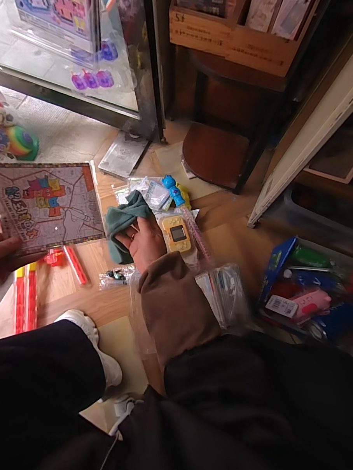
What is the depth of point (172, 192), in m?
0.73
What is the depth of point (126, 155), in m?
0.86
